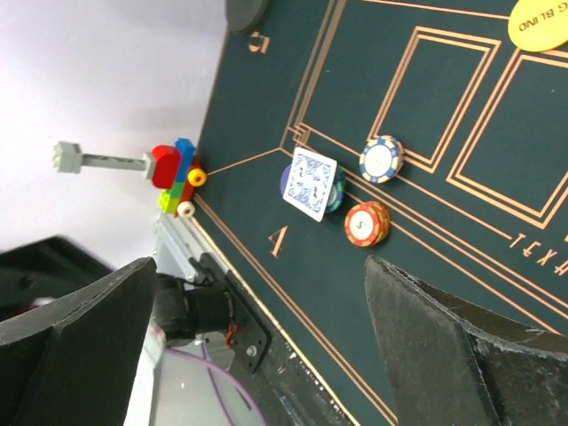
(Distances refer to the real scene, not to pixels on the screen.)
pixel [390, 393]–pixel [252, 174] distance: 315 millimetres
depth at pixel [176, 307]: 464 millimetres
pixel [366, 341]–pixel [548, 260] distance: 175 millimetres
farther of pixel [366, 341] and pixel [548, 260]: Pixel [366, 341]
